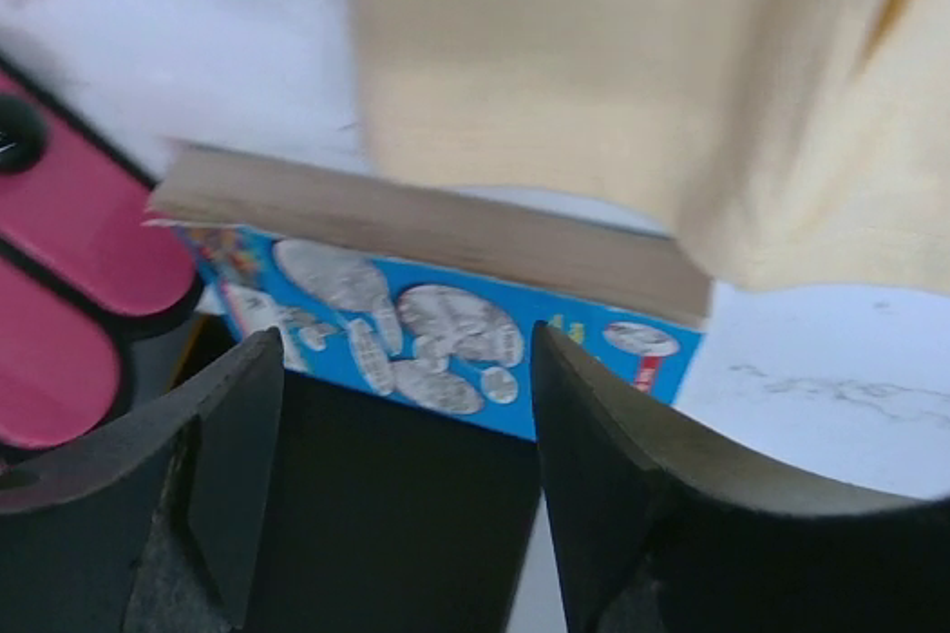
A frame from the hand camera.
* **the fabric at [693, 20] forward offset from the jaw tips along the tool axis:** 0.062 meters
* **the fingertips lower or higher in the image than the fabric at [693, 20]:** lower
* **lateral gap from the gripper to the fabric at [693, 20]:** right by 0.066 meters
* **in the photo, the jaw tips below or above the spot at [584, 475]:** above
